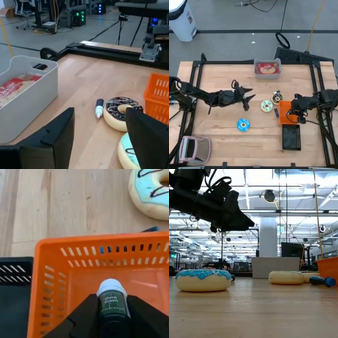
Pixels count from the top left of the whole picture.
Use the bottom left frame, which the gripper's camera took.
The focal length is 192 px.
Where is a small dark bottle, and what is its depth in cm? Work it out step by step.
Location: (113, 309)
Endpoints: (99, 312), (129, 311)
Apparent size = √((129 - 99)² + (312 - 311)²) = 30 px
Actual size ≈ 1.4 cm
Distance = focal length · actual size / apparent size = 192 · 1.4 / 30 = 9.0 cm
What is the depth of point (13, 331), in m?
0.200
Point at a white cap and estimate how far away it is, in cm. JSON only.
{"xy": [112, 287], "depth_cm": 10.5}
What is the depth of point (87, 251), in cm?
19.5
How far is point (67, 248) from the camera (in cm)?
16.5
